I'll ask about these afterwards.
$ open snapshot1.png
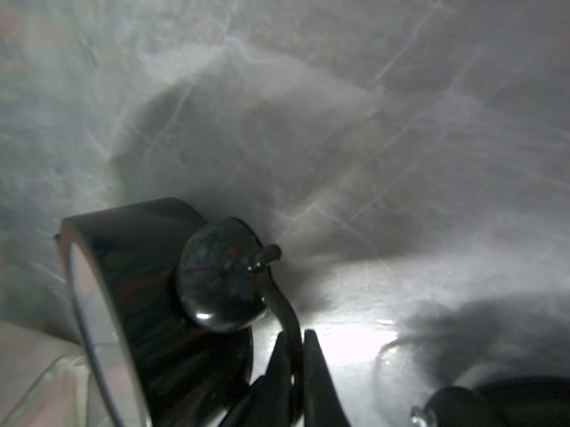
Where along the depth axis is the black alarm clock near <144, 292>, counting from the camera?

0.095 m, roughly.

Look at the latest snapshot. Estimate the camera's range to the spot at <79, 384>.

Around 0.227 m.

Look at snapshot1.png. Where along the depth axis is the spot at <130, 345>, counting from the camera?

The camera is 0.086 m from the spot at <130, 345>.

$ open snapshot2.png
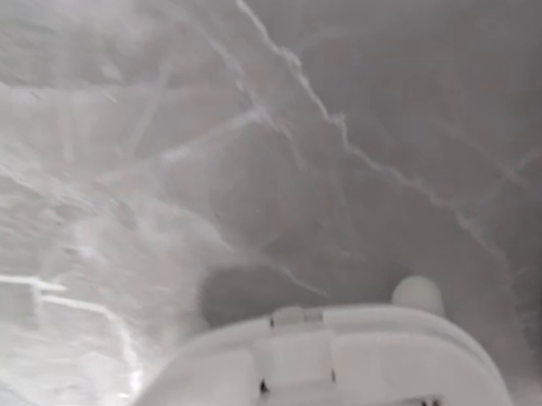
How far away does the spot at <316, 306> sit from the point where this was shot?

Approximately 0.143 m.

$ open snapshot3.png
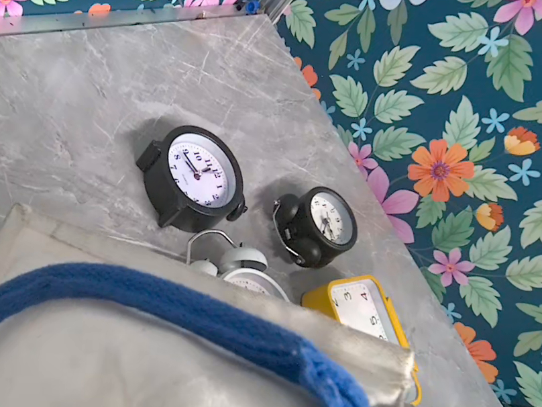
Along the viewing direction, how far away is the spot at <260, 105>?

About 0.656 m from the camera.

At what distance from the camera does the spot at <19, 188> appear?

Estimated at 0.376 m.

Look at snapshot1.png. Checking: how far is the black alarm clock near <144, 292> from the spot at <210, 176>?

My estimate is 0.061 m.

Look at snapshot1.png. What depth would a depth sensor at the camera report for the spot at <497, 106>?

Somewhere near 0.081 m.

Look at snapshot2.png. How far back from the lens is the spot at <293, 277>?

Somewhere near 0.144 m.

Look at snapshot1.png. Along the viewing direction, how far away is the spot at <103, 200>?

0.166 m, roughly.

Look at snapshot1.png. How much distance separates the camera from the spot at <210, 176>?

Close to 0.130 m.

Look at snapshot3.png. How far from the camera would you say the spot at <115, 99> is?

0.499 m.

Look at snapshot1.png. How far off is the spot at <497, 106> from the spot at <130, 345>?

Close to 0.151 m.

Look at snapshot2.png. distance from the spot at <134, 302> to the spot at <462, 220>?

Straight line: 0.089 m.

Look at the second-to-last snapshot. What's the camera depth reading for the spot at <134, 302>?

Maybe 0.148 m.

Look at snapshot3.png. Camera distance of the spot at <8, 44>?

Its depth is about 0.437 m.

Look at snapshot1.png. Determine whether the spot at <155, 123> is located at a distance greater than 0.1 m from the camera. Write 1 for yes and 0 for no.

1

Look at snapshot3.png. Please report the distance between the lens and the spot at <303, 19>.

Depth: 0.796 m.

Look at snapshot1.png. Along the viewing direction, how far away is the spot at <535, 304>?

It's about 0.090 m away.

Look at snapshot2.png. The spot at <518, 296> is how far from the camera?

I'd say 0.138 m.

